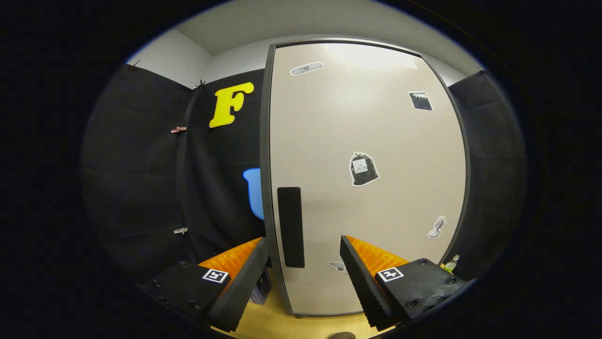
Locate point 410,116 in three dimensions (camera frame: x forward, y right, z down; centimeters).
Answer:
(17.1, 15.4, -10.0)

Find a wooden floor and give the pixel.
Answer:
[282, 325]

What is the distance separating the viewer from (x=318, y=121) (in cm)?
19.9

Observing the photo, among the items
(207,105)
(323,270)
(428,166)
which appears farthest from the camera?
(207,105)

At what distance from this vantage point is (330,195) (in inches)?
7.87

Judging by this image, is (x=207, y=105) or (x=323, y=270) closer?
(x=323, y=270)

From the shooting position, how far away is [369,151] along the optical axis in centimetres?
18.7

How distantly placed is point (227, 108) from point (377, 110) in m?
0.780

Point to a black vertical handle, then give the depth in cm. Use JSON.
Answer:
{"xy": [289, 227], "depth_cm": 21.2}

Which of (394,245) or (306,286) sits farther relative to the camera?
(306,286)

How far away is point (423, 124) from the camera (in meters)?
0.167

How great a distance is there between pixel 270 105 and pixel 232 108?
635 mm

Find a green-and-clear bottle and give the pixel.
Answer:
[450, 264]

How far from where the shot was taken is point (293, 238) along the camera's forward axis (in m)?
0.212

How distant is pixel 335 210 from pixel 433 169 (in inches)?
6.41

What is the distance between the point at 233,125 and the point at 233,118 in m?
0.045

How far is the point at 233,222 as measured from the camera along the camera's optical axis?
721mm

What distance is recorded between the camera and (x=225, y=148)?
69.9 centimetres

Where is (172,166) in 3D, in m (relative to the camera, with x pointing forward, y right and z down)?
(0.633, -0.753, -0.060)

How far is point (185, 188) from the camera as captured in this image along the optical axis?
68.9 centimetres
